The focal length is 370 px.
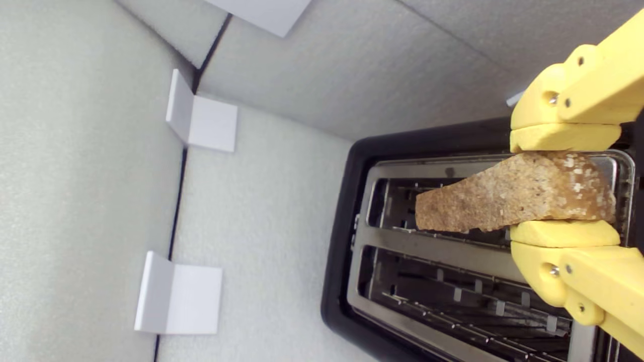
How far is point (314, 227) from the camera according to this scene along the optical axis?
55.0 centimetres

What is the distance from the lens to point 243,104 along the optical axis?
58.5 centimetres

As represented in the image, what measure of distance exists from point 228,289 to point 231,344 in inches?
2.44

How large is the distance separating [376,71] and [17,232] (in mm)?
423

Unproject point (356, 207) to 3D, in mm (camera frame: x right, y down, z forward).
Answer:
(53, 23, 438)

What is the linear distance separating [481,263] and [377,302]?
0.418 ft

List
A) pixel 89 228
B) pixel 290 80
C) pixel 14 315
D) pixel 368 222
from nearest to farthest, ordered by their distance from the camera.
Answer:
pixel 14 315
pixel 89 228
pixel 368 222
pixel 290 80

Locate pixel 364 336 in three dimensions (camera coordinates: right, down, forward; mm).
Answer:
(51, 143, 361)

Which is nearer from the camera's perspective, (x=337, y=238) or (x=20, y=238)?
(x=20, y=238)

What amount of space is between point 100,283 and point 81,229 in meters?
0.049

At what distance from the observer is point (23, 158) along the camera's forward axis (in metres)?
0.271

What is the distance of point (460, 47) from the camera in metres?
0.458

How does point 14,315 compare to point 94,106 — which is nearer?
point 14,315

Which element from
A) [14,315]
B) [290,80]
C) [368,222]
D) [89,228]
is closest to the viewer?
[14,315]

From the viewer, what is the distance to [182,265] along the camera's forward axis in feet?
1.419

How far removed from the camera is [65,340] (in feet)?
0.890

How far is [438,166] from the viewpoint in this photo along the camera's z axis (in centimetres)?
35.5

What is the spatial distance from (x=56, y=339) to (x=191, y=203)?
233 millimetres

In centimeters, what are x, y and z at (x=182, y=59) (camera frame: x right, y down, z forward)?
(-17.8, -17.7, 51.6)

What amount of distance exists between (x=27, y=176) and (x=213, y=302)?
23.1 centimetres

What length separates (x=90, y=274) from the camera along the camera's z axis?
30.8cm

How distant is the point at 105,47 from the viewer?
37.3 centimetres

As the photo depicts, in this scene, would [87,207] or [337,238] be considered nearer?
[87,207]
